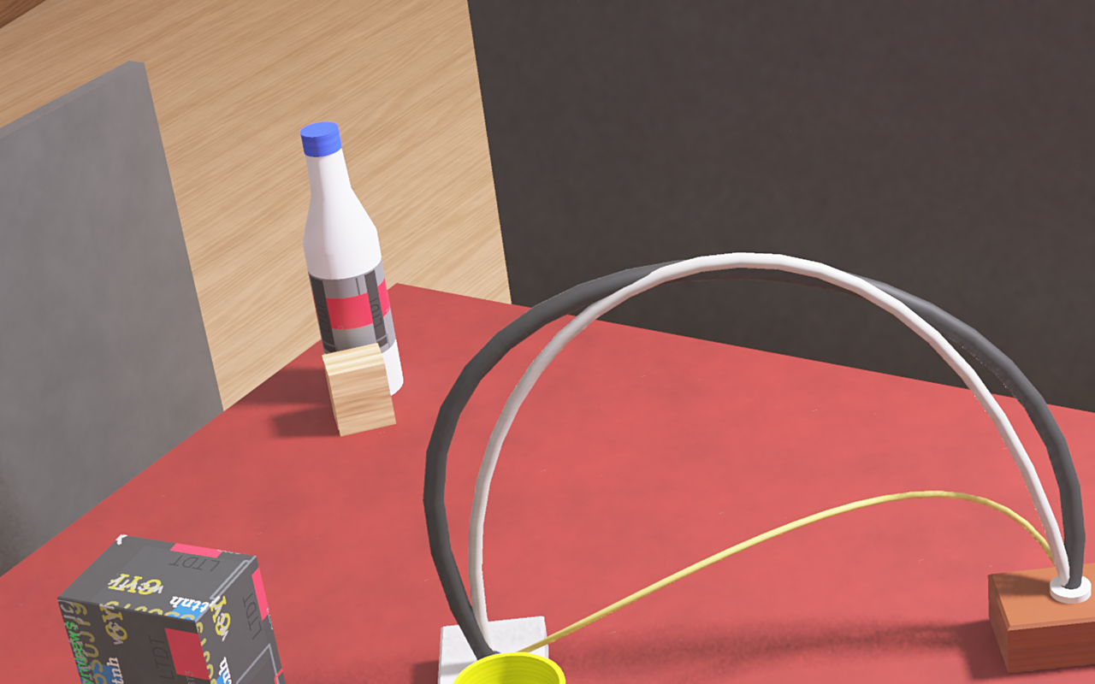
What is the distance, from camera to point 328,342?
5.333 ft

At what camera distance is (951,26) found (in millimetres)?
1616

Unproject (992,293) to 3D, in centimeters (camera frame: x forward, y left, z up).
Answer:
(171.2, -38.1, 4.1)

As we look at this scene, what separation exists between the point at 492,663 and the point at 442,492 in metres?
0.108

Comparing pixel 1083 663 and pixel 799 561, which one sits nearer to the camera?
pixel 1083 663

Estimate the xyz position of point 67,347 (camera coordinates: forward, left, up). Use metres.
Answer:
(1.875, 0.450, -0.005)

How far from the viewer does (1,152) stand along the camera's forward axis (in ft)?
5.800

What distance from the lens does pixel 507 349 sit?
46.46 inches

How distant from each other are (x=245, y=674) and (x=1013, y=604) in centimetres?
47.4

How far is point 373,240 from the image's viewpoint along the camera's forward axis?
5.229 feet

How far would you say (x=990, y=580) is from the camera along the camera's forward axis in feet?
4.166

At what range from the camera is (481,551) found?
1.232m

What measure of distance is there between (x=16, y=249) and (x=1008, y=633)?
98.9 cm

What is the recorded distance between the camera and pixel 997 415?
47.58 inches

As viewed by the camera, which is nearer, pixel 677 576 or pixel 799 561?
pixel 677 576

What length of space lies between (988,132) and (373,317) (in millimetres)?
525

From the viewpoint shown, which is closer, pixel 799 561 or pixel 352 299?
pixel 799 561

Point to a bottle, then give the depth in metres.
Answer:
(344,256), 1.580 metres
